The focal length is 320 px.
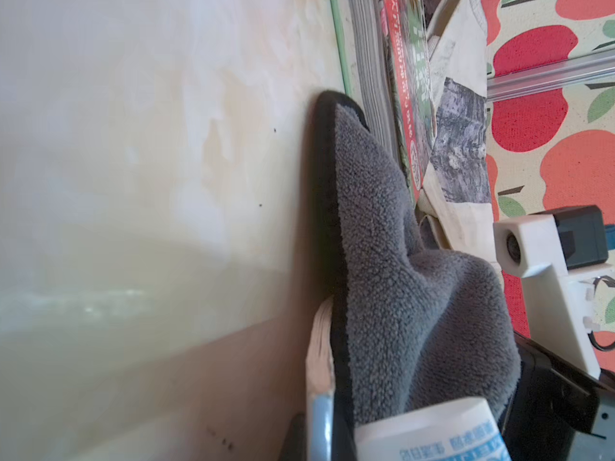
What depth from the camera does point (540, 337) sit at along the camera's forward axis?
0.172m

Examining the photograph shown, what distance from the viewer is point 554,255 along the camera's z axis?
0.490 feet

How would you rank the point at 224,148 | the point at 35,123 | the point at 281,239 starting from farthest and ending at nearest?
1. the point at 281,239
2. the point at 224,148
3. the point at 35,123

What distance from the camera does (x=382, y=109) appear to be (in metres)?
0.208

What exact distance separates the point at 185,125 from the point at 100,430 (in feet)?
0.222

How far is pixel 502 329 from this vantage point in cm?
12.0

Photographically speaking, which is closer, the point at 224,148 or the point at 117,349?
the point at 117,349

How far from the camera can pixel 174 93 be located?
0.085m

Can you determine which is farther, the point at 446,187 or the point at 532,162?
the point at 532,162

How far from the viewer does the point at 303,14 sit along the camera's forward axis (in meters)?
0.159

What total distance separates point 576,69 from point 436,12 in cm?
40.3

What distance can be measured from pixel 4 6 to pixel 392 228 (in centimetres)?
11.4

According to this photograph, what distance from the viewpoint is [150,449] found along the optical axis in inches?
2.74

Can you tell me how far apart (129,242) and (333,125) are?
4.15 inches

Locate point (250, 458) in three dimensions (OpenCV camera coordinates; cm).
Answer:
(-1.8, 6.7, 9.8)

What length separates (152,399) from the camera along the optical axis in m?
0.071

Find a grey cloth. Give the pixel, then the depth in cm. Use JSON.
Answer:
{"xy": [400, 286], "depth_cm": 11.2}

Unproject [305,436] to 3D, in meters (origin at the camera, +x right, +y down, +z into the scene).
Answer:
(0.000, 0.048, 0.078)
